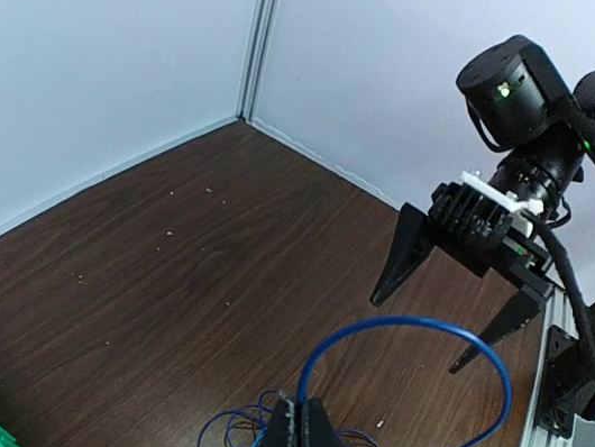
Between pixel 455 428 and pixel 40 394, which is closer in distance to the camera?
pixel 40 394

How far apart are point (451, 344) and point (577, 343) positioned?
0.624ft

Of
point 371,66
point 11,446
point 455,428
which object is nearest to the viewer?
point 11,446

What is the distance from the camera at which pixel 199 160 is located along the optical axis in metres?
0.64

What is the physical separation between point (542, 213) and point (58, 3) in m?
0.56

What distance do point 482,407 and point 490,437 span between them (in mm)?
42

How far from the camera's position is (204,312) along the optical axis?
0.42m

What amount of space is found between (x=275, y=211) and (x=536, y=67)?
1.421 feet

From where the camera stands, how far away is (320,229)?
0.57m

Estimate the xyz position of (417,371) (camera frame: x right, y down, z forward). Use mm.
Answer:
(146, 180, 423)

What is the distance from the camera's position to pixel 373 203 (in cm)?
65.8

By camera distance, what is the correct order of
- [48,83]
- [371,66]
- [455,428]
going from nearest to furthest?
[455,428] → [48,83] → [371,66]

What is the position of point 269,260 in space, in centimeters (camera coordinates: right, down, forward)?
(-3.7, 4.9, 50.8)

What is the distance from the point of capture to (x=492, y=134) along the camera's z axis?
246 mm

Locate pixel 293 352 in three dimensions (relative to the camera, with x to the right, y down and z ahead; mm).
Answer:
(-4, 145, 412)

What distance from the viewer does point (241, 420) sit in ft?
1.11

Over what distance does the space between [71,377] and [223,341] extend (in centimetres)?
17.3

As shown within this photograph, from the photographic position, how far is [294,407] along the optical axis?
0.291 feet

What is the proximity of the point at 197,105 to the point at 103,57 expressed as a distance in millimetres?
243

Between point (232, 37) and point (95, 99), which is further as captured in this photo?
point (232, 37)

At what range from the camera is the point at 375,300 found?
28.1 cm

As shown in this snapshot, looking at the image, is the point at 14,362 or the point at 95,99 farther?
the point at 95,99

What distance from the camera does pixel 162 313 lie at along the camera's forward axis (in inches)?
15.99
